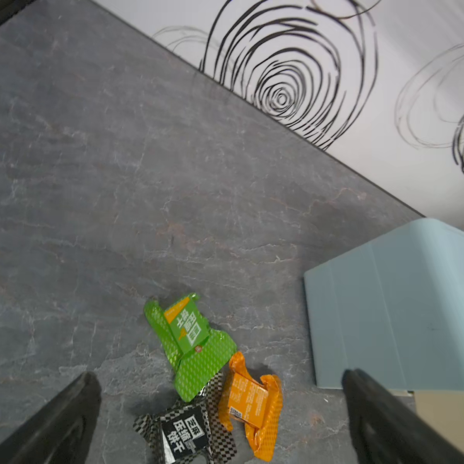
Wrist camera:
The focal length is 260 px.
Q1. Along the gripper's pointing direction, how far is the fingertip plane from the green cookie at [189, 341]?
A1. Approx. 11 centimeters.

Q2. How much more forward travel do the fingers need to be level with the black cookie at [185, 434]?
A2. Close to 6 centimeters.

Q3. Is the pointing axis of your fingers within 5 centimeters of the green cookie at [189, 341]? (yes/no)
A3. No

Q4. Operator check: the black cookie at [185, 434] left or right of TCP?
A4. From what I can see, left.

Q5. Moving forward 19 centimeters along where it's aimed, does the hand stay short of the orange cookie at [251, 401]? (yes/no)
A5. No

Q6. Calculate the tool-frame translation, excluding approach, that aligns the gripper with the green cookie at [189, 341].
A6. Move the gripper 3 centimeters left and 10 centimeters down.

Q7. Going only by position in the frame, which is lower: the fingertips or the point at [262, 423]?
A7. The point at [262, 423] is lower in the frame.

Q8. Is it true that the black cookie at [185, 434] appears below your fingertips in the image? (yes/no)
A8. Yes.

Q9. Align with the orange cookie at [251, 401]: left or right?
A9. Going by the photo, right.

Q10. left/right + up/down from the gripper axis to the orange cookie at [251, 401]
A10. Shift 3 centimeters right and 15 centimeters down.

